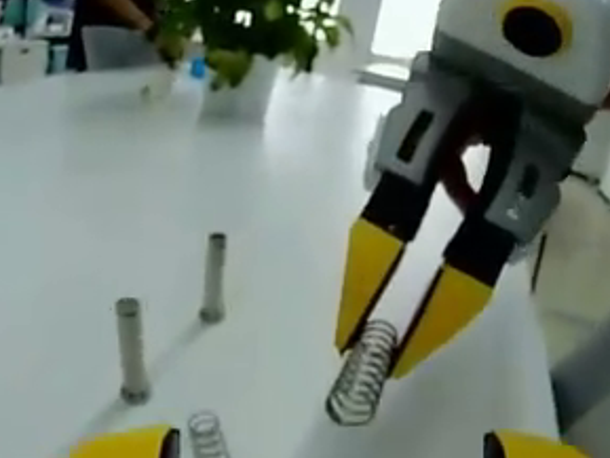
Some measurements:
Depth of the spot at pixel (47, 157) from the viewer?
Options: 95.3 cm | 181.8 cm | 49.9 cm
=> 49.9 cm
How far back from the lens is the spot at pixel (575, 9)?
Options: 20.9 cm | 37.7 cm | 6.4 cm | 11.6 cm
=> 11.6 cm
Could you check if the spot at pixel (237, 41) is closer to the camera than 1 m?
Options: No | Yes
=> Yes
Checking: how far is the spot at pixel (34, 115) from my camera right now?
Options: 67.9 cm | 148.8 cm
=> 67.9 cm
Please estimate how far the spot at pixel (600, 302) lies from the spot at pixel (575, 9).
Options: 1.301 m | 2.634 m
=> 2.634 m
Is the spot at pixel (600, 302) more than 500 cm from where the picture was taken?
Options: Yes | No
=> No
